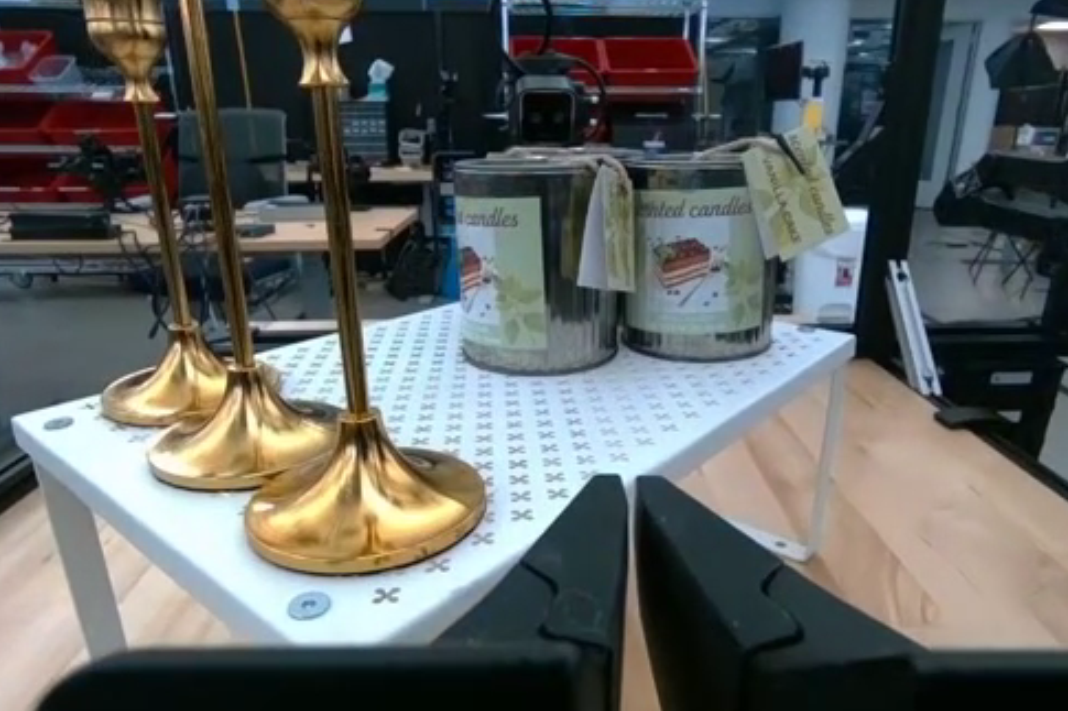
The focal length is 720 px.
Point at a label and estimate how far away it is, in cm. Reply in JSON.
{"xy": [496, 221], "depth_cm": 29.9}
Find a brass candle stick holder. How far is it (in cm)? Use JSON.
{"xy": [373, 507], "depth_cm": 18.4}
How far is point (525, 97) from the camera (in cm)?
57.4
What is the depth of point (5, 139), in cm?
378.0
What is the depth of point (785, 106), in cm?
358.1
